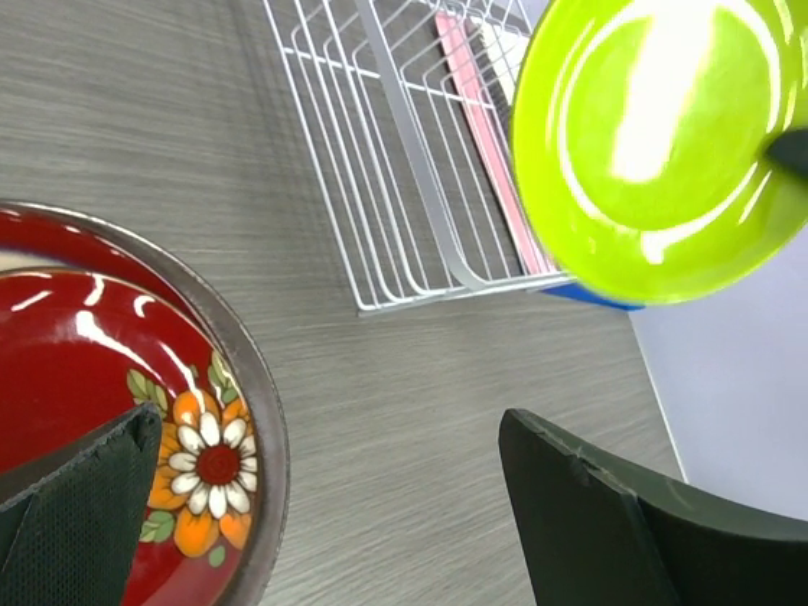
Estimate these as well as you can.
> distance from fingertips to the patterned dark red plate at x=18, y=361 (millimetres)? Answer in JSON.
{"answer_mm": 139}
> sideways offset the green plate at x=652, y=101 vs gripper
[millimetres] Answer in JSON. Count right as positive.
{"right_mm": 133}
